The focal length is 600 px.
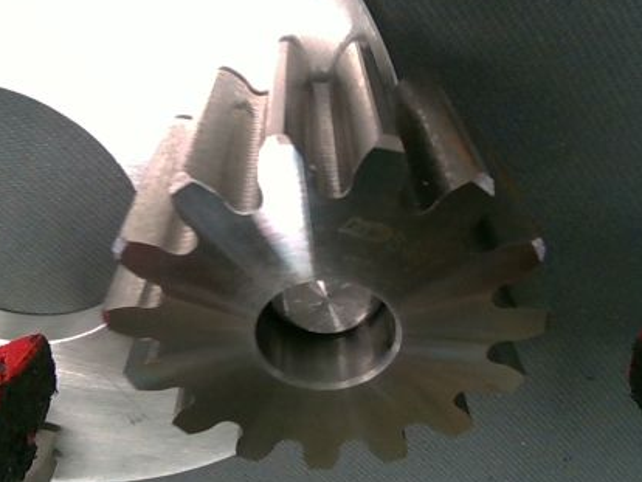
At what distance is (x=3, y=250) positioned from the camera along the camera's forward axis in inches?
4.16

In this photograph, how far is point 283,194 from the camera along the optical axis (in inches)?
2.36

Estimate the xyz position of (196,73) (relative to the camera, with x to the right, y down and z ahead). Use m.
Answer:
(-0.018, -0.024, 0.082)

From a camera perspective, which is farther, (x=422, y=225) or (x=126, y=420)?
(x=126, y=420)

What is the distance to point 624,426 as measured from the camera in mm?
145

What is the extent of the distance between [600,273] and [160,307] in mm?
87

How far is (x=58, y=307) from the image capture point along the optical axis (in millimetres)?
114

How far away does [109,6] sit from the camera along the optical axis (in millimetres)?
75

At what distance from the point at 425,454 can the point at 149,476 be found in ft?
0.211

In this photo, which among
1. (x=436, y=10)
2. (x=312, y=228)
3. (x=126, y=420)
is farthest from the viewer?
(x=126, y=420)

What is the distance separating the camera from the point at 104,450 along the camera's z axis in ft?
0.423

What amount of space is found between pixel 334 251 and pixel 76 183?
2.20 inches

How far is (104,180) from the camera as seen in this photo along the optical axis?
0.098 meters

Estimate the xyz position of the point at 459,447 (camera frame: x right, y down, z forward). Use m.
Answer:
(0.033, 0.049, 0.146)

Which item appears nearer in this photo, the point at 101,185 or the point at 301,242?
the point at 301,242

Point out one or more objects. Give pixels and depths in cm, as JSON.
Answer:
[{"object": "larger gear", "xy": [331, 265], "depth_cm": 6.6}]

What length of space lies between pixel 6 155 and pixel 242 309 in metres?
0.055

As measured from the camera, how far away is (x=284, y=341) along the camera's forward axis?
0.255 feet
